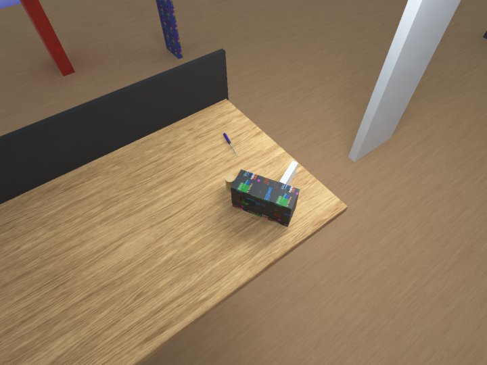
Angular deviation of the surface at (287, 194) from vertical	90°
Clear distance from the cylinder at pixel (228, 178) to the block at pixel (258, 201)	1.8 cm
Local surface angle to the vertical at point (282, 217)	0°
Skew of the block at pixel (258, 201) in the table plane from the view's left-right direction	24°
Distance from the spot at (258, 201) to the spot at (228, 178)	14.0 cm
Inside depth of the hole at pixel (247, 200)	0.7 cm
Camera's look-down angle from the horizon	53°
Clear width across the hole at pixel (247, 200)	5.0 cm
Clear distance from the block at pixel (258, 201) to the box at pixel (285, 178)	3.4 cm
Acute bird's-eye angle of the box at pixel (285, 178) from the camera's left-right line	60°
